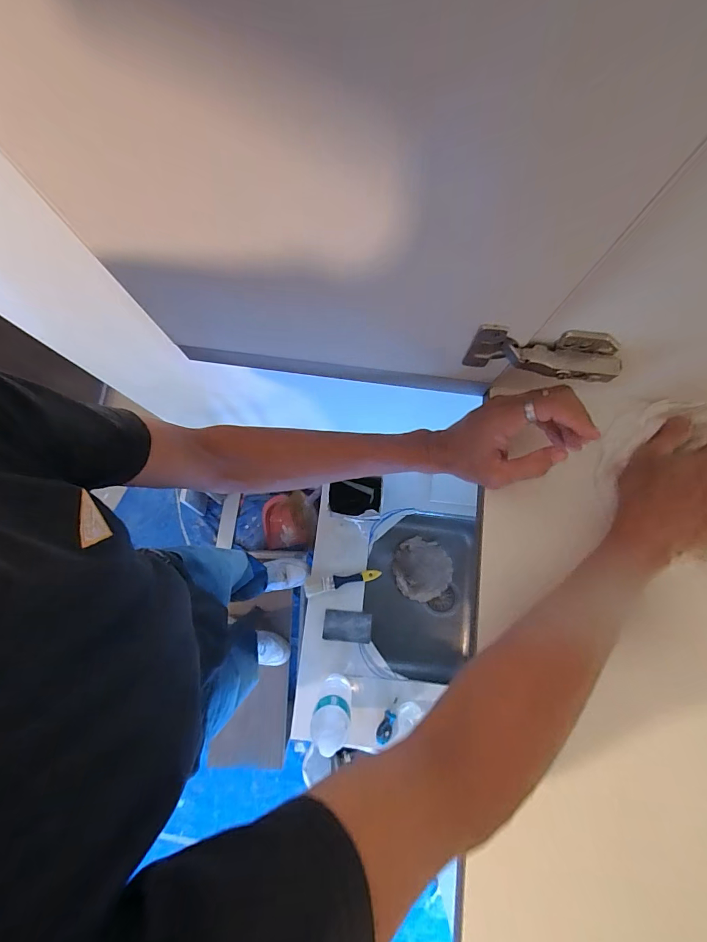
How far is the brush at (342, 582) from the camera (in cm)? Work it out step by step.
Edges: (304, 590), (380, 570)
True size across the line of sight: about 19.1 cm
Size in the image = sqrt((380 - 304)^2 + (590 - 570)^2) = 79 px
Focal length: about 380 px
Depth = focal length * true size / size in the image = 380 * 19.1 / 79 = 91.9 cm
